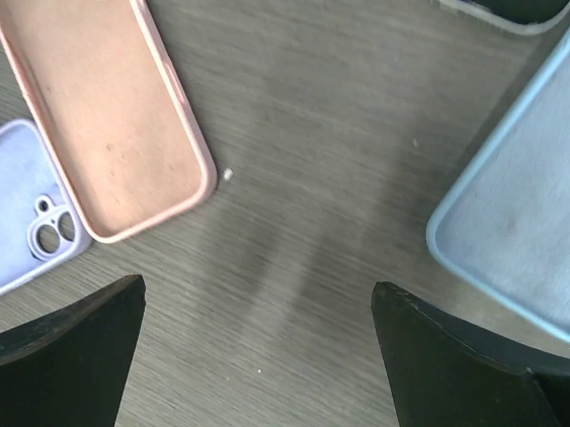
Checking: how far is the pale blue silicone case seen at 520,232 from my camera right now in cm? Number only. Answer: 14.9
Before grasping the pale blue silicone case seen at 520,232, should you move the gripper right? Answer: Yes.
